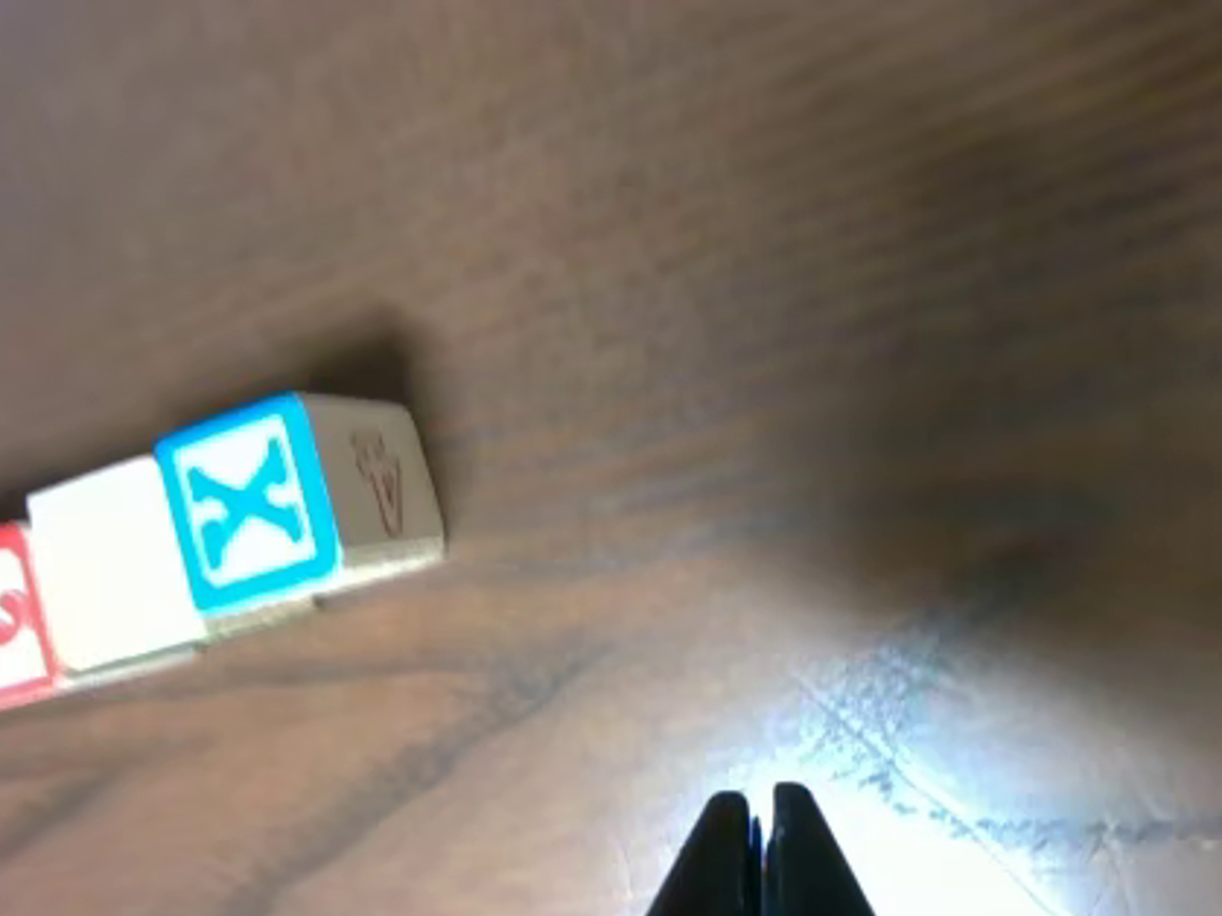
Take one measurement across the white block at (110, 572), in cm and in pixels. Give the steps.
True span ≈ 3.2 cm
Edges: (83, 476), (136, 661)
Span in the image = √((136 − 83)² + (661 − 476)²) = 192 px
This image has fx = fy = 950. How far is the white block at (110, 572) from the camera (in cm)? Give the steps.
Depth = focal length × true span / span in the image = 950 × 3.2 / 192 = 15.8 cm
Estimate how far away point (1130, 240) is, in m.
0.142
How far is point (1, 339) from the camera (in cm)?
20.0
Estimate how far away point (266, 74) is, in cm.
18.0
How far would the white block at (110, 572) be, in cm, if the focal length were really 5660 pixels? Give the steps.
Depth = focal length × true span / span in the image = 5660 × 3.2 / 192 = 94.3 cm
